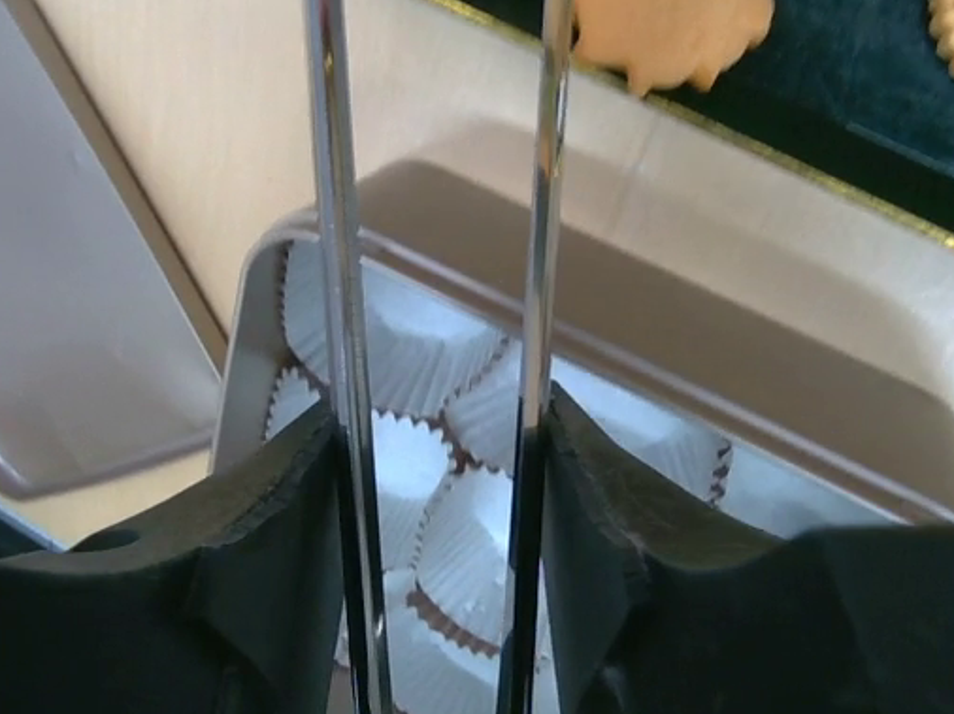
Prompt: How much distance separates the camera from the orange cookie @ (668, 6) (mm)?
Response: 149

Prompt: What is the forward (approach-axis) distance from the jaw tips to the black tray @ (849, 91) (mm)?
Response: 57

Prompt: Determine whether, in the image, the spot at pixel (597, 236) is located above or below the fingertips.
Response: above

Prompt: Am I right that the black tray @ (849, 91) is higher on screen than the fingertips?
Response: yes

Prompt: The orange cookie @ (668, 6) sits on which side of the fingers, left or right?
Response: right

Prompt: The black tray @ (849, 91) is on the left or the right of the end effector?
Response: right

